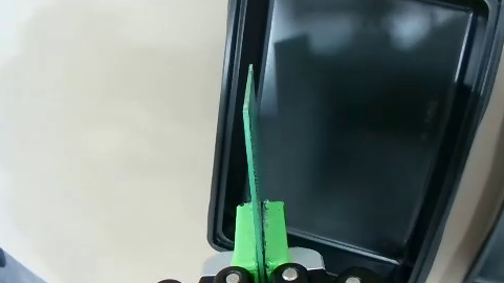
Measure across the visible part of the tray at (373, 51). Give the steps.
Real size ≈ 13.3 cm
Edge pixels: (222, 86), (472, 141)
Size in the image = sqrt((472 - 222)^2 + (141 - 86)^2) = 256 px
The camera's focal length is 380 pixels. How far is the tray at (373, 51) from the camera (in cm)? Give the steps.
Depth = focal length * real size / size in the image = 380 * 13.3 / 256 = 19.7 cm
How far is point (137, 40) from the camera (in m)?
0.250
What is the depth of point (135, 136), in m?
0.274
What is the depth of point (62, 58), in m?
0.279
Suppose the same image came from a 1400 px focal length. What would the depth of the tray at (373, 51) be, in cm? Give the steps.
Depth = focal length * real size / size in the image = 1400 * 13.3 / 256 = 72.7 cm
